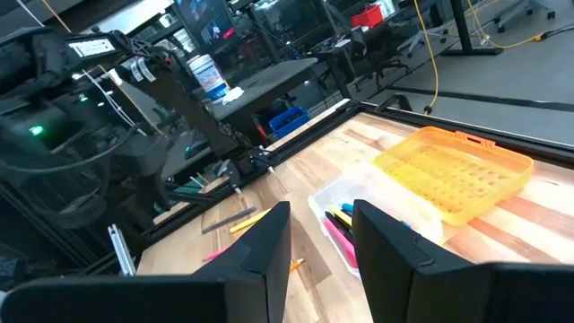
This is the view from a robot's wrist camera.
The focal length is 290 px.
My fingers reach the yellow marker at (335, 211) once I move 6.1cm right, 19.7cm down and 33.5cm forward.
